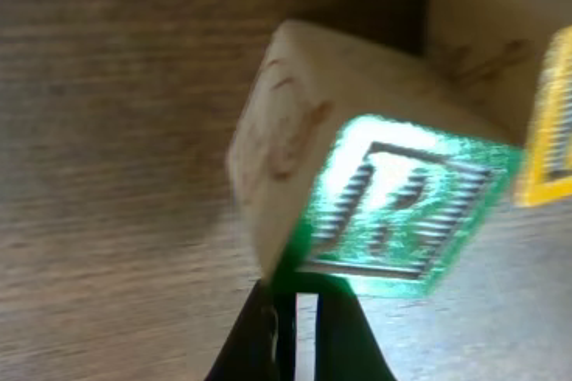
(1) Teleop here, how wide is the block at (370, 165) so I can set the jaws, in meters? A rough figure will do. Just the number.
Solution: 0.04
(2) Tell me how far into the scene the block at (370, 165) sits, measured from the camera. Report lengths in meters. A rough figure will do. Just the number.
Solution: 0.06
